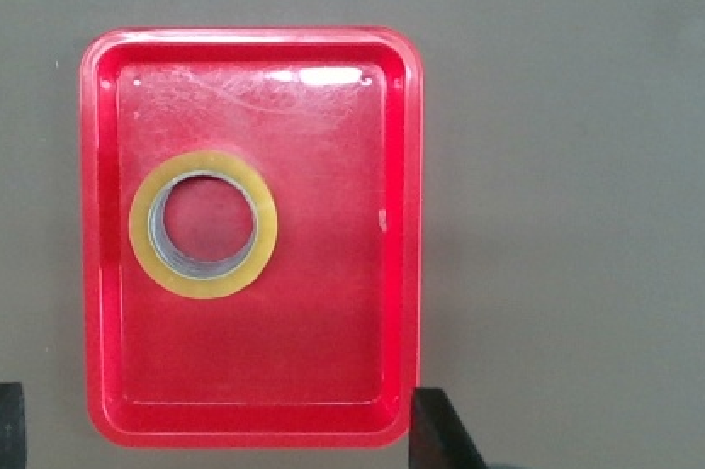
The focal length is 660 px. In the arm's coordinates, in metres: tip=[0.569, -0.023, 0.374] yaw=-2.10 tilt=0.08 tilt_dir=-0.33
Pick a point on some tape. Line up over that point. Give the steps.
Tape: pixel (192, 279)
Going straight down, the gripper lands at: (256, 227)
Error right in the picture ≈ -0.049 m
Error up in the picture ≈ -0.038 m
Picture right, in the arm's axes = (cos(yaw), sin(yaw)) = (cos(-2.10), sin(-2.10)) = (-0.505, -0.863)
Picture up, in the arm's axes = (-sin(yaw), cos(yaw)) = (0.863, -0.505)
Move = error right * picture right + error up * picture up = -0.049 * (-0.505, -0.863) + (-0.038) * (0.863, -0.505) = (-0.008, 0.061) m
Target = tip + move = (0.569, -0.023) + (-0.008, 0.061) = (0.561, 0.038) m
Length of the move = sqrt((-0.008)^2 + 0.061^2) = 0.062 m
Lined up before the move (within 0.02 m)? 0.062 >= 0.02, so no
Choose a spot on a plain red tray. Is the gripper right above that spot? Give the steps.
Plain red tray: pixel (299, 361)
Going straight down, the gripper lands at: (256, 227)
Error right in the picture ≈ 0.034 m
Error up in the picture ≈ -0.119 m
Picture right, in the arm's axes = (cos(yaw), sin(yaw)) = (cos(-2.10), sin(-2.10)) = (-0.505, -0.863)
Picture up, in the arm's axes = (-sin(yaw), cos(yaw)) = (0.863, -0.505)
Move = error right * picture right + error up * picture up = 0.034 * (-0.505, -0.863) + (-0.119) * (0.863, -0.505) = (-0.120, 0.031) m
Target = tip + move = (0.569, -0.023) + (-0.120, 0.031) = (0.449, 0.008) m
Length of the move = sqrt((-0.120)^2 + 0.031^2) = 0.124 m
Lined up (within 0.02 m)? 0.124 >= 0.02, so no
